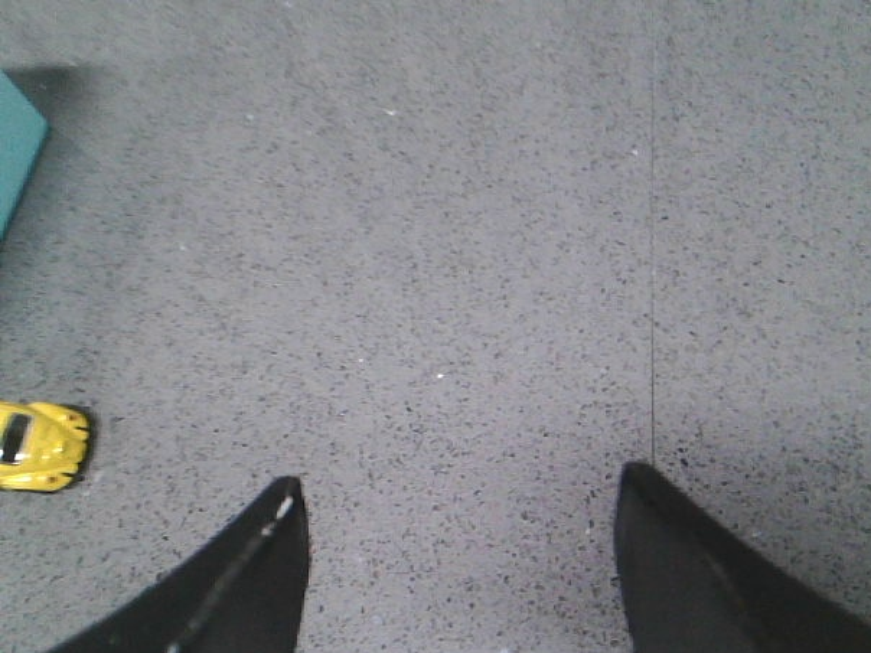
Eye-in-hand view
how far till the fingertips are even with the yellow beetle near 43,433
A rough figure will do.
22 cm
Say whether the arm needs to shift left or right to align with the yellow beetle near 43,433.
Left
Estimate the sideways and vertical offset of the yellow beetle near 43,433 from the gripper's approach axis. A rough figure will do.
21 cm left / 11 cm down
